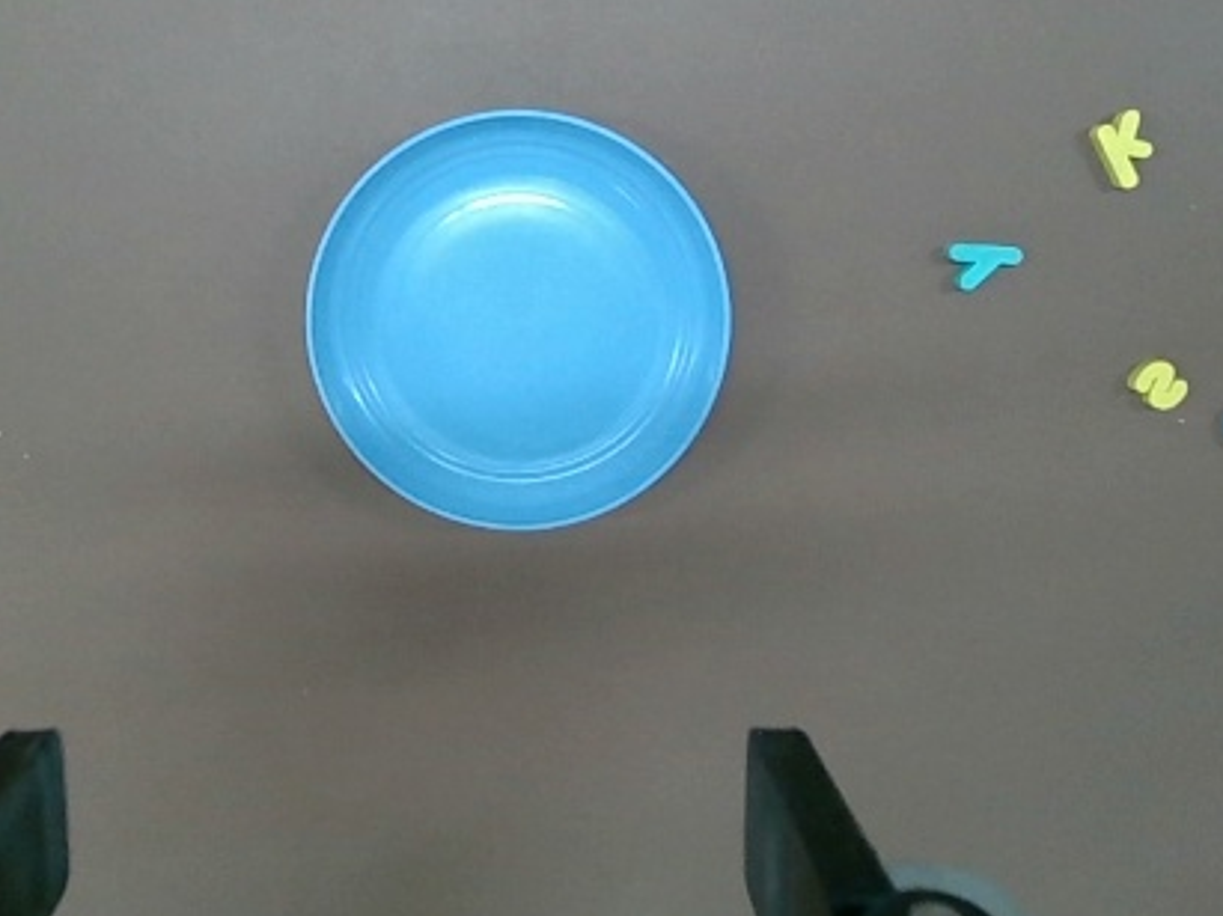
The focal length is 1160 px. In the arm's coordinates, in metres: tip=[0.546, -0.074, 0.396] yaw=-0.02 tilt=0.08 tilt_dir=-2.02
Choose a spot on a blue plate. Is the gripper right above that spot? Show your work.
Blue plate: pixel (516, 289)
Spot straight below the gripper: (487, 319)
Gap right in the image ≈ 0.014 m
Gap up in the image ≈ 0.014 m
Image right, in the arm's axes = (cos(yaw), sin(yaw)) = (cos(-0.02), sin(-0.02)) = (1.000, -0.020)
Image up, in the arm's axes = (-sin(yaw), cos(yaw)) = (0.020, 1.000)
Move = gap right * image right + gap up * image up = 0.014 * (1.000, -0.020) + 0.014 * (0.020, 1.000) = (0.014, 0.014) m
Target = tip + move = (0.546, -0.074) + (0.014, 0.014) = (0.560, -0.060) m
Length of the move = sqrt(0.014^2 + 0.014^2) = 0.01980 m
Lined up (within 0.02 m)? 0.01980 < 0.02, so yes
